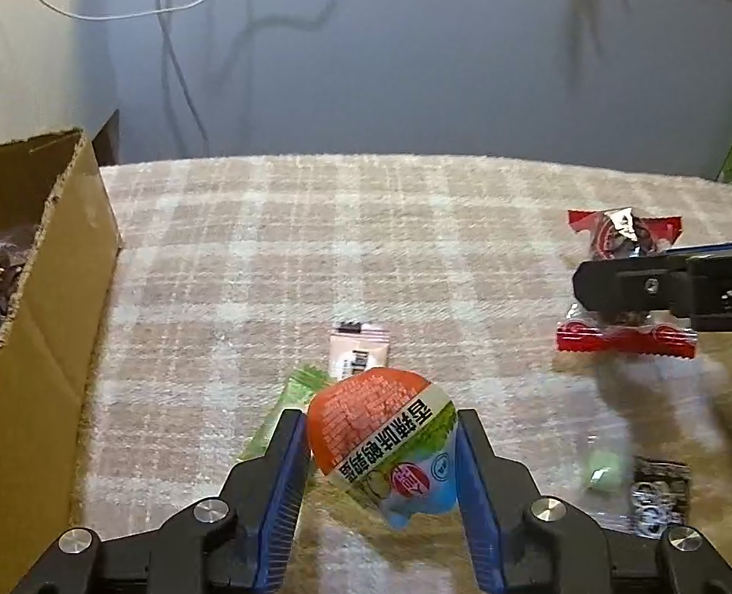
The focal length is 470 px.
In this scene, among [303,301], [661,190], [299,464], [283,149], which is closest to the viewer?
[299,464]

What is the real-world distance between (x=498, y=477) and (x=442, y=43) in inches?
25.39

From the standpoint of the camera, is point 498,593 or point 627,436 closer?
point 498,593

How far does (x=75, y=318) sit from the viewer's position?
0.145 metres

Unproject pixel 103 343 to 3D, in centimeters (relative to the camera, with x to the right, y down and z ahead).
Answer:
(-10.8, 1.9, 16.8)

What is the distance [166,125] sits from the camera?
64.7cm

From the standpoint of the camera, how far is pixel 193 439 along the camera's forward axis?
0.145 m

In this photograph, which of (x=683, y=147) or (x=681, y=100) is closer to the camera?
(x=681, y=100)

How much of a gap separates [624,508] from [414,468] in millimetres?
88

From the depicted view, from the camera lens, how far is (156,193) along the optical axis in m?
0.235

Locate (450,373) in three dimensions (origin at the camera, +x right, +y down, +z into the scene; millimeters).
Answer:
(31, 29, 170)

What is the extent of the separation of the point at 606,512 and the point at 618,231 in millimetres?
108

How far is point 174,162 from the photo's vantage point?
25.4 cm

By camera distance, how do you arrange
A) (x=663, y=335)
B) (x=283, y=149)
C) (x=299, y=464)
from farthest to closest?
(x=283, y=149) → (x=663, y=335) → (x=299, y=464)

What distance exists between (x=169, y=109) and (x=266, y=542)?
706mm

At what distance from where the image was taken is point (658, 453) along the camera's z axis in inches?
5.77

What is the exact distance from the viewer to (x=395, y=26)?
56.8 centimetres

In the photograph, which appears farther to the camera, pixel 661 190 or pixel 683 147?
pixel 683 147

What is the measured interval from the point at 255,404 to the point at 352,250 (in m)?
0.087

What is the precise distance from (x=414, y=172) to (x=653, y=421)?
181 millimetres

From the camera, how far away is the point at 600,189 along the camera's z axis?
0.870 feet

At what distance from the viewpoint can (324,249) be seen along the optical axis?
0.211m

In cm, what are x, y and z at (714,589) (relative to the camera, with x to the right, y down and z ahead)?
(5.5, 4.6, 4.7)
